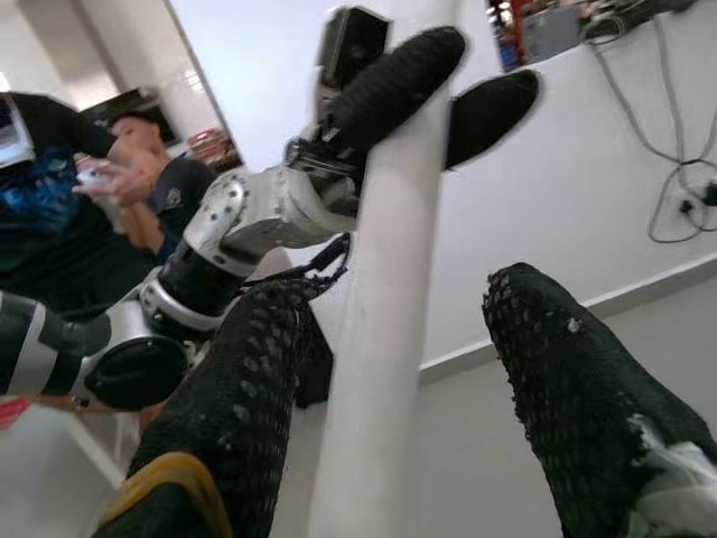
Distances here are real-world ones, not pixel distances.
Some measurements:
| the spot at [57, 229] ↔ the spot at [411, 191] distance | 1.26 m. |
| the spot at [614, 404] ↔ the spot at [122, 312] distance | 0.35 m. |
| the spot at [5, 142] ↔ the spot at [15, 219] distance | 0.19 m. |
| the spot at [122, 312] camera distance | 0.33 m. |
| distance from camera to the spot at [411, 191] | 0.18 m. |
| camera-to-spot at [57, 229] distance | 1.16 m. |
